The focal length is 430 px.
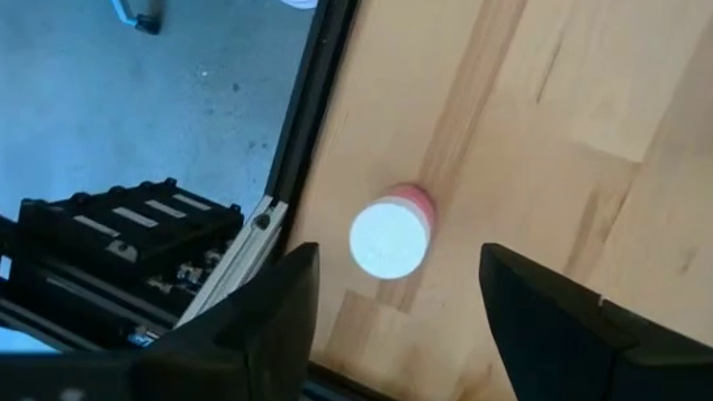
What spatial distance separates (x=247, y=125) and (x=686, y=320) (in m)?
1.095

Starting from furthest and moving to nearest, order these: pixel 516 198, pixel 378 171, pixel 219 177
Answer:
pixel 219 177 > pixel 378 171 > pixel 516 198

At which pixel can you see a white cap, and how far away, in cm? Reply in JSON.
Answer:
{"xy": [390, 235], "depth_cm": 20.8}

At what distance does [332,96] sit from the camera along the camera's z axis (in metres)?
0.288

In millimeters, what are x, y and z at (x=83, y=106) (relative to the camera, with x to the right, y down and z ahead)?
(-858, -294, 1330)

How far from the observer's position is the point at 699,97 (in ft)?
0.749

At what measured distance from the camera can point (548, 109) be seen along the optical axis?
25.1cm

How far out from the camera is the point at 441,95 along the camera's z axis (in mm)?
267

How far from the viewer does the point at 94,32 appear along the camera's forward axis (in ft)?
4.158

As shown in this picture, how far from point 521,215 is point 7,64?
1.725 metres

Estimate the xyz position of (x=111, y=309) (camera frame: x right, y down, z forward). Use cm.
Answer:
(-18.7, 8.3, 32.8)

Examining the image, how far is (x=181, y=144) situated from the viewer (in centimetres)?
125.5

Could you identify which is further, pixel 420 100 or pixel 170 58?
pixel 170 58

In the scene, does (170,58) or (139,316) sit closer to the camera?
(139,316)

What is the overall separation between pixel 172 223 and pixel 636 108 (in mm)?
401

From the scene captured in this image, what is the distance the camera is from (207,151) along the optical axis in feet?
4.045

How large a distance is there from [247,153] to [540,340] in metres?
1.174

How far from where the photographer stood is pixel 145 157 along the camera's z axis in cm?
129.9
